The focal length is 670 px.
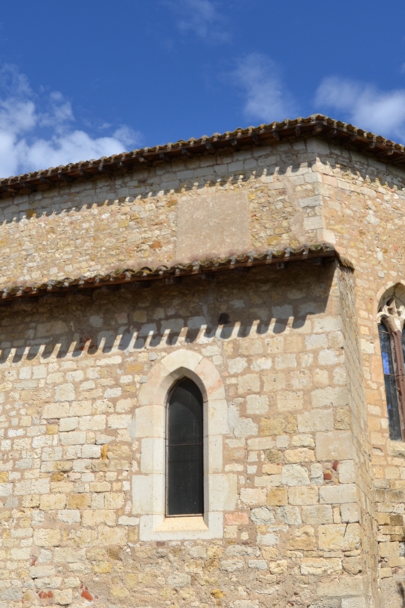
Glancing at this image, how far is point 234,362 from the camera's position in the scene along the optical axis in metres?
8.61

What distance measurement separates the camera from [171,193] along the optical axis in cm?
1140

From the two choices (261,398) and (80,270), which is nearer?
(261,398)

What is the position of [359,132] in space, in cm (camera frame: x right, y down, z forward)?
(251, -276, 1061)

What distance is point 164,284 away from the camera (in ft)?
30.2

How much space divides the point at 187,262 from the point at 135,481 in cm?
335

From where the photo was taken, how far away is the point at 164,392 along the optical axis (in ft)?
29.2

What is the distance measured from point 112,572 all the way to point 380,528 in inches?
142

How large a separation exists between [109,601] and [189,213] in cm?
596

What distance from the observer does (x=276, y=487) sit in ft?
26.0

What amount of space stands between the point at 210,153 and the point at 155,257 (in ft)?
6.62

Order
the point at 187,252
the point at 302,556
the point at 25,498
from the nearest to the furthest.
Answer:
the point at 302,556
the point at 25,498
the point at 187,252

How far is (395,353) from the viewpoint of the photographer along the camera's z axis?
10420mm

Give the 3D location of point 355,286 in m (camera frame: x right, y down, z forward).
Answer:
(2.35, -0.28, 10.23)

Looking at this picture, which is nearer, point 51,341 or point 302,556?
point 302,556

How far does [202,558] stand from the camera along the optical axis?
7.98 metres

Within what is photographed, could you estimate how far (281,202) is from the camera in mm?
10590

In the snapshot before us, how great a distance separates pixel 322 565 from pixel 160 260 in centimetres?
544

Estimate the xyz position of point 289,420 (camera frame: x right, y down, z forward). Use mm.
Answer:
(1059, 1413, 8112)

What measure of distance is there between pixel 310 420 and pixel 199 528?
6.10ft

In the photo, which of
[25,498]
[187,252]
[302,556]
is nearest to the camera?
[302,556]

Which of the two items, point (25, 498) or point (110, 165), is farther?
point (110, 165)

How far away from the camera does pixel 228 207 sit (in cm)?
1092
